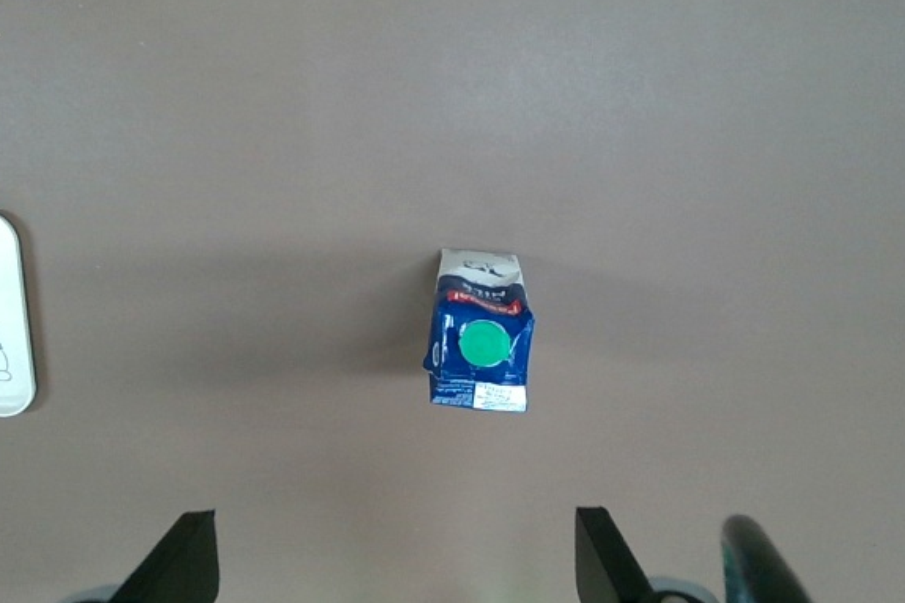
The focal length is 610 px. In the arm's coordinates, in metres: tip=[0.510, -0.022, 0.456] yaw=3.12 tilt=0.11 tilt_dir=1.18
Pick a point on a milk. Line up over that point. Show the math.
Milk: pixel (480, 347)
Spot straight below the gripper: (435, 276)
Gap right in the picture ≈ 0.034 m
Gap up in the picture ≈ -0.030 m
Picture right, in the arm's axes = (cos(yaw), sin(yaw)) = (cos(3.12), sin(3.12)) = (-1.000, 0.022)
Picture up, in the arm's axes = (-sin(yaw), cos(yaw)) = (-0.022, -1.000)
Move = gap right * picture right + gap up * picture up = 0.034 * (-1.000, 0.022) + (-0.030) * (-0.022, -1.000) = (-0.033, 0.031) m
New position = tip + move = (0.510, -0.022) + (-0.033, 0.031) = (0.477, 0.009) m
Distance to move = sqrt((-0.033)^2 + 0.031^2) = 0.045 m
Lined up before the move (within 0.02 m)? 0.045 >= 0.02, so no
